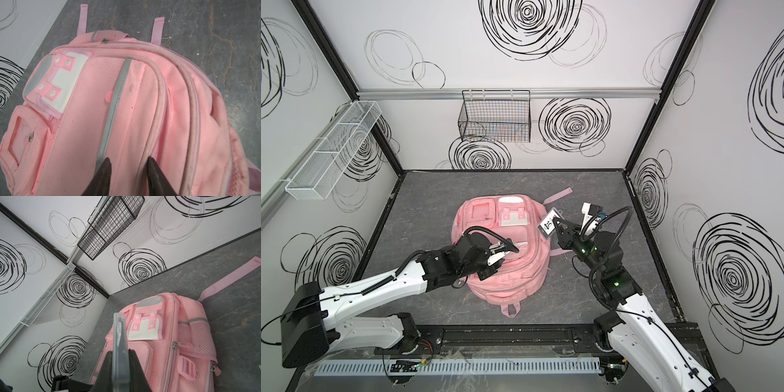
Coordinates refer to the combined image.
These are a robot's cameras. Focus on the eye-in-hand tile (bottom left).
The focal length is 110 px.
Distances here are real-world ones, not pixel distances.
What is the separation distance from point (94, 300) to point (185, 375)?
2.696ft

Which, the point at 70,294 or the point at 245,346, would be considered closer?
the point at 245,346

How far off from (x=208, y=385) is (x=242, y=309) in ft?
0.656

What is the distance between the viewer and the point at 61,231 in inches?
25.73

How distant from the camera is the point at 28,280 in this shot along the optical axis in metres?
0.628

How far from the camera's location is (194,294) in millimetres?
408

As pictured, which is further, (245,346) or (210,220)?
(210,220)

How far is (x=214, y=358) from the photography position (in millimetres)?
225

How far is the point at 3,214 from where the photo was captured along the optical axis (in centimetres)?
61.0

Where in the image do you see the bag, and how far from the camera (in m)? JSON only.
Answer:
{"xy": [187, 349], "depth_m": 0.254}

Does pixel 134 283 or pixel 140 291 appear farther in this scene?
pixel 134 283

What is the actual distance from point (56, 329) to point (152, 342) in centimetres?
68.4

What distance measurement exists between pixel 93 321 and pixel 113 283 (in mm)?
336

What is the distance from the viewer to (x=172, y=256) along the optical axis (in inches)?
22.89

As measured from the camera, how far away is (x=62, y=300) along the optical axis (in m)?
0.744

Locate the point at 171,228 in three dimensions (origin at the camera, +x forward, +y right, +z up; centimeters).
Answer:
(49.2, 17.4, 26.8)

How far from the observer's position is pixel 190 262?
1.704 feet

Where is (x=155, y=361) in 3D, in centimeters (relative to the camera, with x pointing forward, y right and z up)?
(24.4, 5.2, -13.7)
